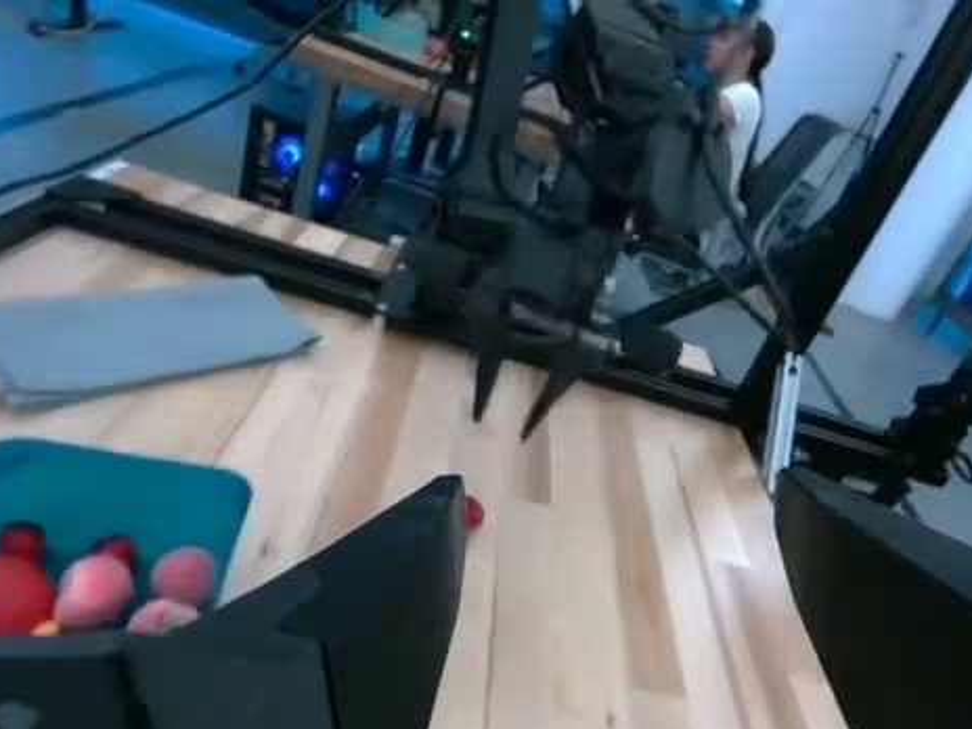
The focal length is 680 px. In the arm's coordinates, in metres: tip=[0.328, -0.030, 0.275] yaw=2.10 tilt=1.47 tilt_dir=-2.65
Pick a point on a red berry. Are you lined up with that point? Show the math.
Red berry: pixel (19, 541)
Spot straight below the gripper: below the image
Offset right in the image ~ -0.211 m
Offset up in the image ~ 0.179 m
Image right, in the arm's axes = (cos(yaw), sin(yaw)) = (cos(2.10), sin(2.10)) = (-0.505, 0.863)
Image up, in the arm's axes = (-sin(yaw), cos(yaw)) = (-0.863, -0.505)
Move = offset right * image right + offset up * image up = -0.211 * (-0.505, 0.863) + 0.179 * (-0.863, -0.505) = (-0.048, -0.272) m
New position = tip + move = (0.328, -0.030) + (-0.048, -0.272) = (0.280, -0.302) m
Distance to move = sqrt((-0.048)**2 + (-0.272)**2) = 0.276 m
Lined up (within 0.02 m)? 0.276 >= 0.02, so no
